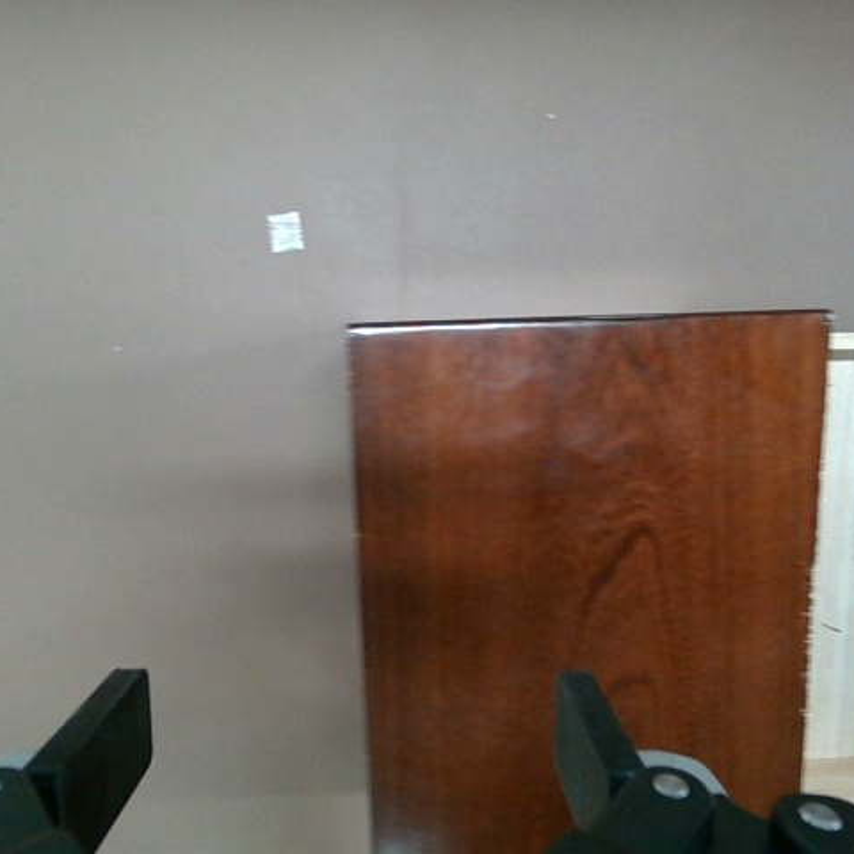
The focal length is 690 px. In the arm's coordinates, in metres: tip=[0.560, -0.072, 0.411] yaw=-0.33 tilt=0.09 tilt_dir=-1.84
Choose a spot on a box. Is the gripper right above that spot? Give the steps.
Box: at (589, 570)
Going straight down, the gripper lands at: (377, 482)
Gap right in the picture: about 0.115 m
Gap up in the picture: about -0.052 m
Picture right, in the arm's axes = (cos(yaw), sin(yaw)) = (cos(-0.33), sin(-0.33)) = (0.946, -0.324)
Picture up, in the arm's axes = (-sin(yaw), cos(yaw)) = (0.324, 0.946)
Move = gap right * picture right + gap up * picture up = 0.115 * (0.946, -0.324) + (-0.052) * (0.324, 0.946) = (0.092, -0.086) m
Target = tip + move = (0.560, -0.072) + (0.092, -0.086) = (0.652, -0.158) m
Distance to move = sqrt(0.092^2 + (-0.086)^2) = 0.126 m
Lined up (within 0.02 m)? 0.126 >= 0.02, so no
